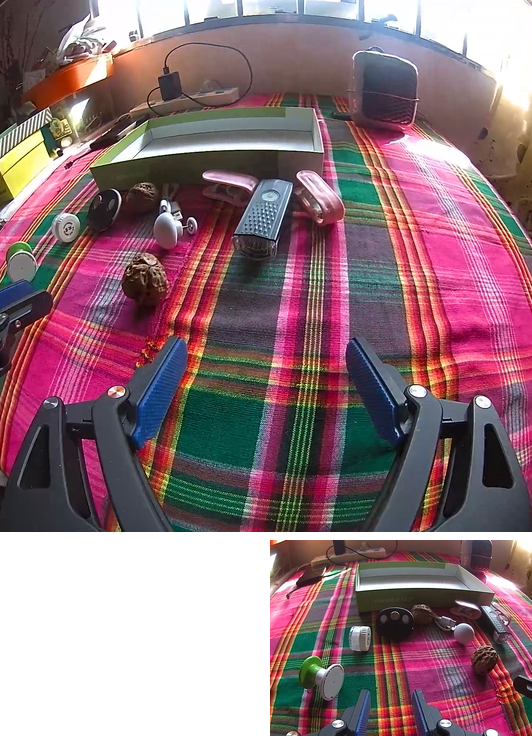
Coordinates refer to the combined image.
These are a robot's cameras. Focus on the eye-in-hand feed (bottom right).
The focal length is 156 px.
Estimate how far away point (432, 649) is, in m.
0.178
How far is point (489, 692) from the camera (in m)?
0.137
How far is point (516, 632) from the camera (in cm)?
20.5
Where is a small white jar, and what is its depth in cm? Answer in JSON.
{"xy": [360, 638], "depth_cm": 15.8}
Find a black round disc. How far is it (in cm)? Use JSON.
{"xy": [395, 620], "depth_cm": 18.3}
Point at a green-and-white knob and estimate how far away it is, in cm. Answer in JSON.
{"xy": [322, 678], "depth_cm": 11.5}
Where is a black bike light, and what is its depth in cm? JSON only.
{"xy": [496, 623], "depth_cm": 18.3}
